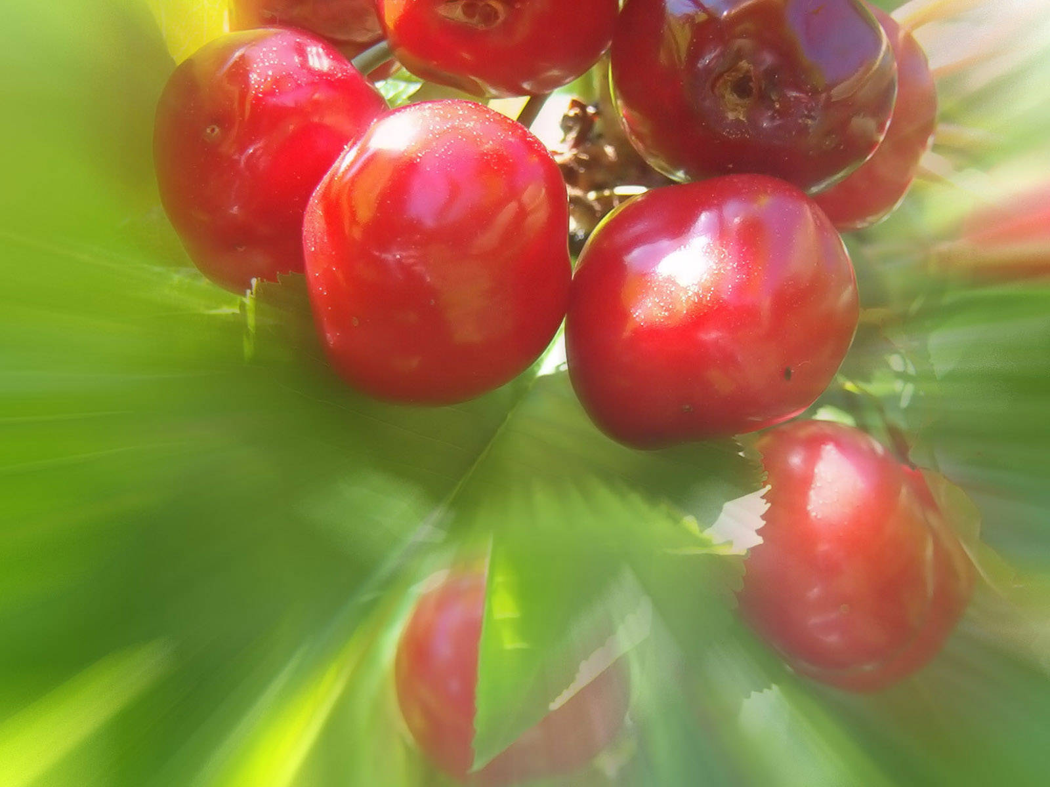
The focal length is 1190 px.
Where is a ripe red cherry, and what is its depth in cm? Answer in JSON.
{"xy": [438, 254], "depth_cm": 8.8}
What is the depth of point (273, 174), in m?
0.097
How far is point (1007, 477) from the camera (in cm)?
9.5
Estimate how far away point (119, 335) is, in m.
0.082
